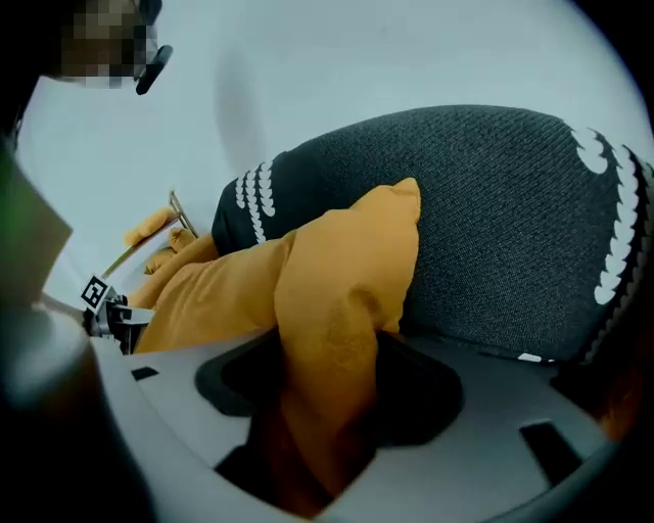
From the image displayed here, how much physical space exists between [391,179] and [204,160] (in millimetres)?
720

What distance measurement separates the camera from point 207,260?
445 millimetres

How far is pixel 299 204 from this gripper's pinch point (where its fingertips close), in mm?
200

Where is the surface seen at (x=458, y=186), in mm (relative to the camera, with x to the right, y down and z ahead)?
(115, -64, 107)

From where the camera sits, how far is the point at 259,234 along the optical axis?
355 millimetres

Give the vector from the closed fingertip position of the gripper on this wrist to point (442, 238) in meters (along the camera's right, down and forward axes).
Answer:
(0.114, -0.071, 0.021)

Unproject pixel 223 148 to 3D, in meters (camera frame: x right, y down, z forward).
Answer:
(-0.337, -0.347, 0.372)

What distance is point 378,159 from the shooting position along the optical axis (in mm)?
148

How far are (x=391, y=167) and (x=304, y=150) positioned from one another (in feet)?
0.470

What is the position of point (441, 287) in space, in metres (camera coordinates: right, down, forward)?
(0.117, 0.031, 0.139)

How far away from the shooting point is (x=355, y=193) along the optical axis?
18.0 centimetres

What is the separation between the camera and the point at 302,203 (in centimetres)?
23.8

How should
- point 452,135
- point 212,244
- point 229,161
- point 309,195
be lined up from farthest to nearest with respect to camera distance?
point 212,244 → point 229,161 → point 309,195 → point 452,135

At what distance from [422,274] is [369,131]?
0.567ft

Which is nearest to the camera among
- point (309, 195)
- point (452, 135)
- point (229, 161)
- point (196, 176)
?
point (452, 135)

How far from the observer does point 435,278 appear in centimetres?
14.1

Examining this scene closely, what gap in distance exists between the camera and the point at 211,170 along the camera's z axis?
1.570 feet

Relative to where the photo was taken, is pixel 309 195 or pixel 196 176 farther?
pixel 196 176

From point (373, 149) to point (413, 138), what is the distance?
4.5 cm

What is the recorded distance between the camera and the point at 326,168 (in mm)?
192

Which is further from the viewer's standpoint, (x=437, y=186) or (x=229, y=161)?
(x=229, y=161)

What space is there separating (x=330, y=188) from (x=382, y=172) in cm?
7.5

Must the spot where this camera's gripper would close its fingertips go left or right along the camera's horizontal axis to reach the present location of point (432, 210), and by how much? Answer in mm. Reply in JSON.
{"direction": "right", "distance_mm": 104}

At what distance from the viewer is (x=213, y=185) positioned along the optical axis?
0.546 meters

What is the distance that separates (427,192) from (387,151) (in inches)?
2.41

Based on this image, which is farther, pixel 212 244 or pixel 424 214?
pixel 212 244
